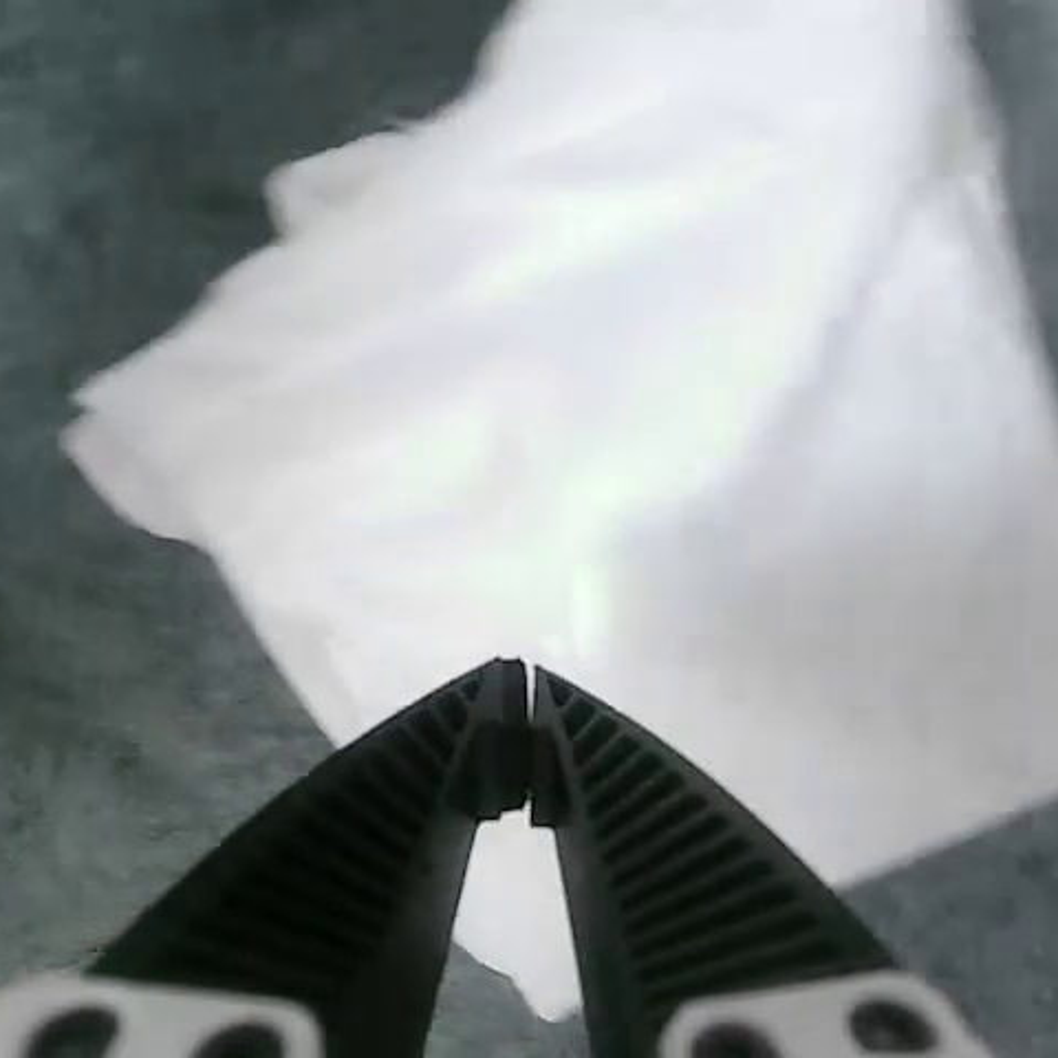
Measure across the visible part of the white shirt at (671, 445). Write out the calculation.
True size: about 16.0 cm
Edge pixels: (233, 592), (1034, 325)
Apparent size = sqrt((1034 - 233)^2 + (592 - 325)^2) = 844 px
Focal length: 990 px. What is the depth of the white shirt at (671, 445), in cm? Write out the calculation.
Depth = focal length * true size / apparent size = 990 * 16.0 / 844 = 18.8 cm
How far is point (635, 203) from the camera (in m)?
0.172
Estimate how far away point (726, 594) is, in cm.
20.0
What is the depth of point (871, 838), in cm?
22.4
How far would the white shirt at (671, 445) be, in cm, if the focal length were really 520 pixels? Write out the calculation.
Depth = focal length * true size / apparent size = 520 * 16.0 / 844 = 9.9 cm
